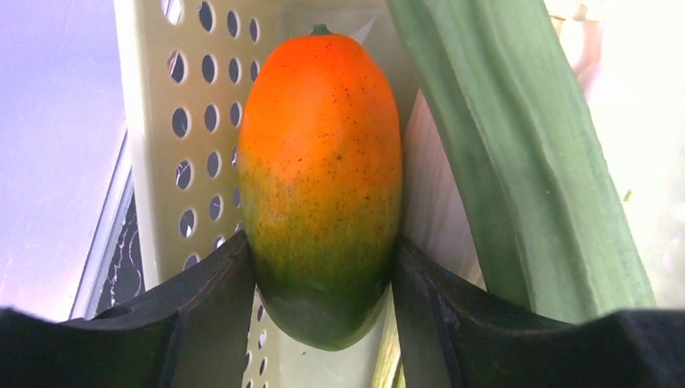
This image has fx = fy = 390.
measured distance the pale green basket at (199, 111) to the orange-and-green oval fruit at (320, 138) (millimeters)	40
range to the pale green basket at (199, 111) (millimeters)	116
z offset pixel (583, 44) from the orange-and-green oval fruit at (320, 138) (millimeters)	33
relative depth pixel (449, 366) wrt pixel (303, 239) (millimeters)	-37
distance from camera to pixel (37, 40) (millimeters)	171
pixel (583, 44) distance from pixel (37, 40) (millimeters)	230
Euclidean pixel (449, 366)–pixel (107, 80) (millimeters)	191
